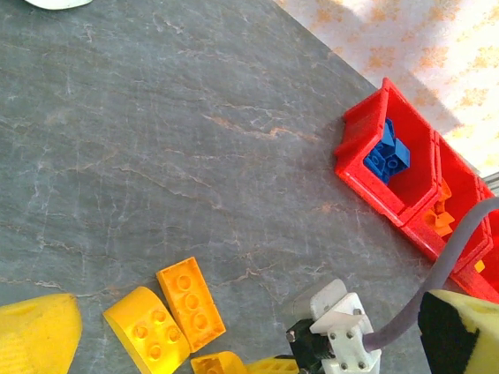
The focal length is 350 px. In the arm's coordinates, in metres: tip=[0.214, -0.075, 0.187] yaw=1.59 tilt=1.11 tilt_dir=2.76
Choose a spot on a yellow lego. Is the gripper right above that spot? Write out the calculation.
Yellow lego: at (152, 339)
Where the gripper would land: (79, 349)
Offset right in the picture ≈ 0.040 m
Offset up in the picture ≈ 0.007 m
Picture right, in the arm's axes = (cos(yaw), sin(yaw)) = (cos(1.59), sin(1.59)) = (-0.019, 1.000)
Picture up, in the arm's axes = (-sin(yaw), cos(yaw)) = (-1.000, -0.019)
Move = offset right · picture right + offset up · picture up = 0.040 · (-0.019, 1.000) + 0.007 · (-1.000, -0.019) = (-0.008, 0.040) m
Target = tip + move = (0.214, -0.075) + (-0.008, 0.040) = (0.206, -0.035) m
Distance to move = √((-0.008)² + 0.040²) = 0.041 m
Lined up (within 0.02 m)? 0.041 ≥ 0.02, so no
